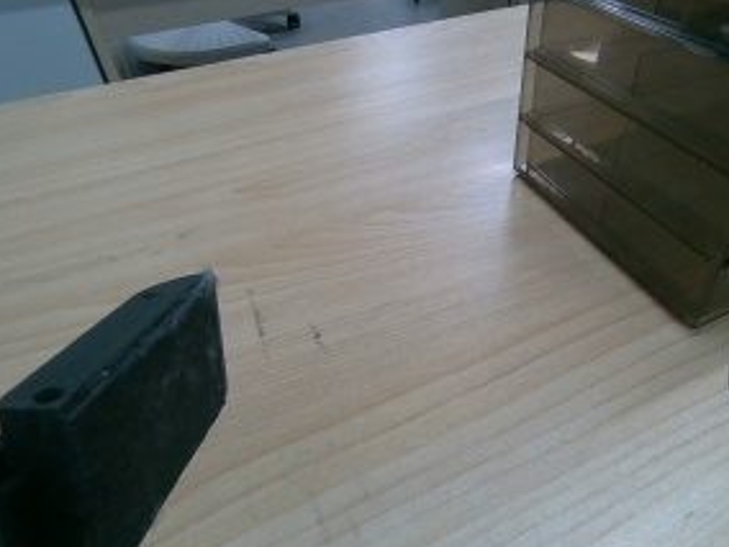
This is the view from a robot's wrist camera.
Q1. how far is the spot at (x=422, y=60) from the spot at (x=296, y=109) in real life
Roughly is fine.
A1. approx. 12 centimeters

Q2. Which is nearer to us in this shot, the spot at (x=162, y=525) or the spot at (x=555, y=19)?
A2. the spot at (x=162, y=525)

Q3. Quick one: depth of the spot at (x=111, y=80)? Roughly is fine.
A3. approx. 126 centimeters

